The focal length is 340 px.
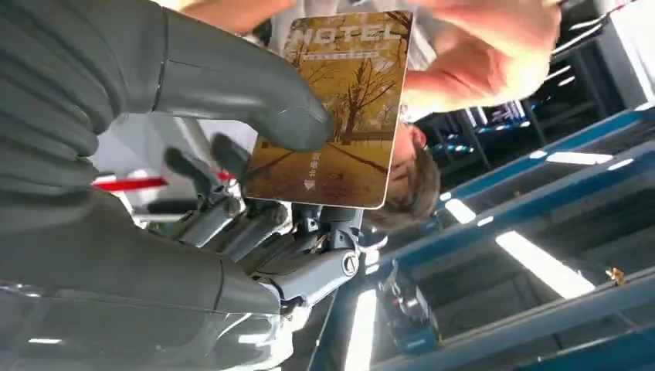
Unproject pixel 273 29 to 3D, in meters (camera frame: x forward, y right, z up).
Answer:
(0.638, -0.104, 0.304)

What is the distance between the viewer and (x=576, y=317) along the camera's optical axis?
6.716 ft

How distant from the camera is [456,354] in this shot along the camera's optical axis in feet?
6.960

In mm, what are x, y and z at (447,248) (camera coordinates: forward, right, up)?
(3548, 1272, -643)

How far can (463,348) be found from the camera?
2118mm

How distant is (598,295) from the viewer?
6.613ft

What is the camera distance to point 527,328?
6.855ft

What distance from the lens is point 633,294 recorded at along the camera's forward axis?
1.985 metres

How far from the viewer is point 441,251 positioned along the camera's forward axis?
355.7cm

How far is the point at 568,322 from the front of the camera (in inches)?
81.06

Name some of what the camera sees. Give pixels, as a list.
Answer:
- card (336, 108)
